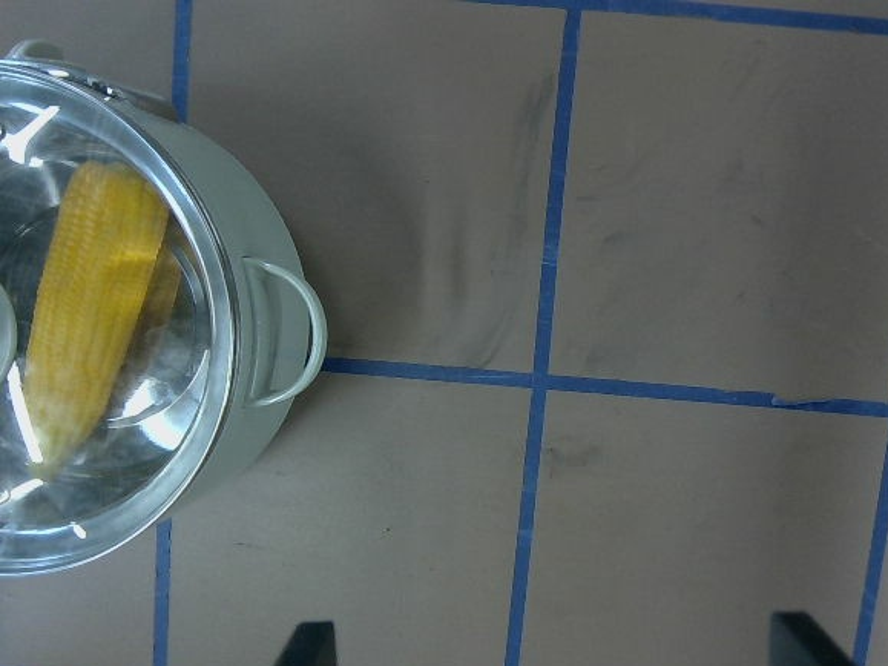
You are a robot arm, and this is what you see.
How distant is the pot at [111, 438] from the gripper fingertips? No need to be exact. Spell it out.
Thirty-three centimetres
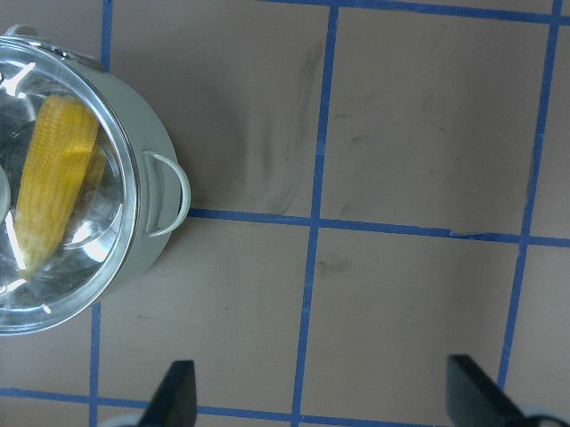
How distant is the pot at [68, 249] from the gripper fingertips? No need to be exact. Spell it out.
Thirty-three centimetres
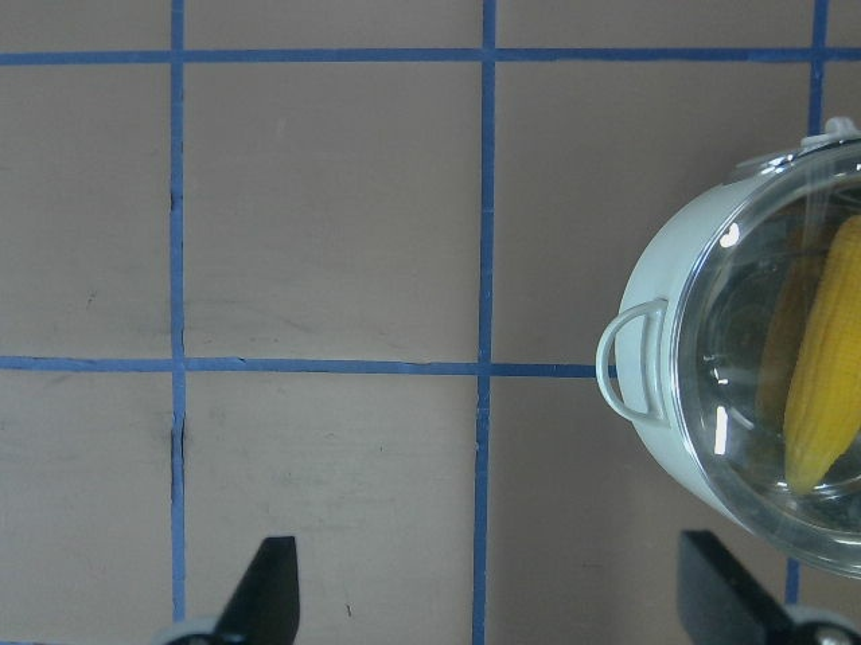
How distant is the pot at [701, 301] from the gripper fingertips? No need to be exact. Spell it out.
Twenty-four centimetres
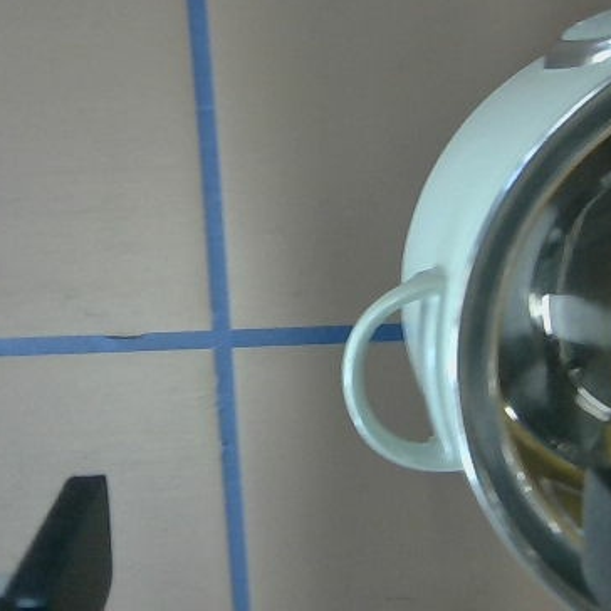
How distant is the pot at [527, 224] from the gripper fingertips? No need to be exact. Spell it out.
Fourteen centimetres
